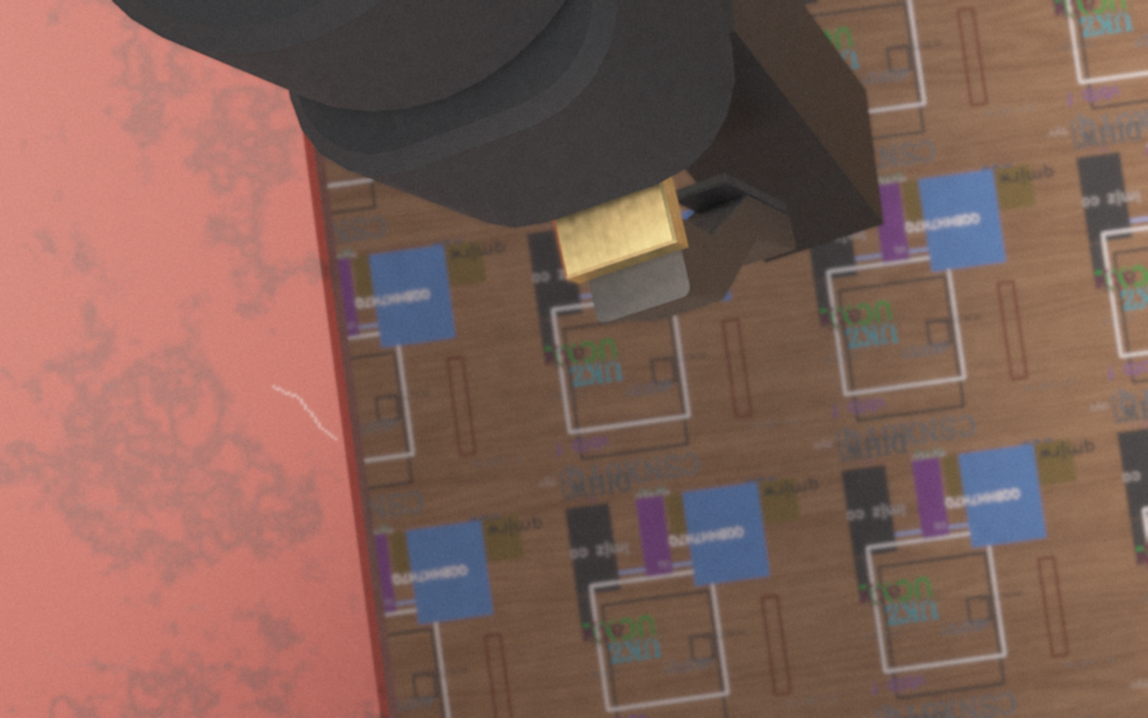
* **distant one of pixel (x=744, y=23), pixel (x=45, y=594):** pixel (x=45, y=594)
* **pixel (x=168, y=291) distance from lens (cm):** 60
* **lens-to-pixel (x=149, y=48) distance (cm):** 61
* **camera proximity pixel (x=773, y=236) vs pixel (x=605, y=100):** pixel (x=605, y=100)
